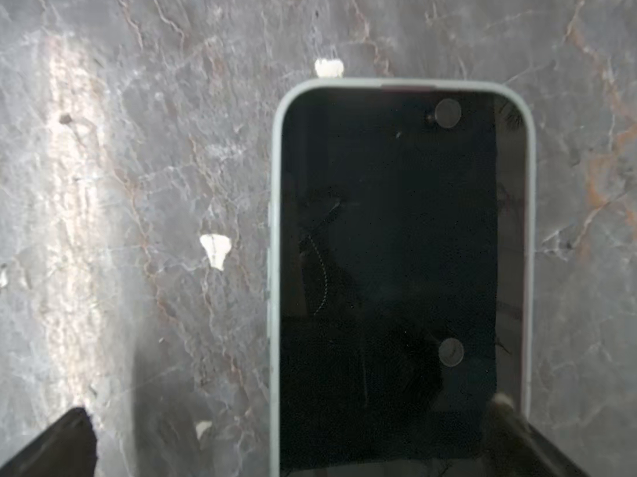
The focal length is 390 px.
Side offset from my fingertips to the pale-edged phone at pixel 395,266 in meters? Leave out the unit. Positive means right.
0.033

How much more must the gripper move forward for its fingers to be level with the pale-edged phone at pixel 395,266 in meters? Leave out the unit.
0.032

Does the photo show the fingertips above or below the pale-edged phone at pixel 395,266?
below

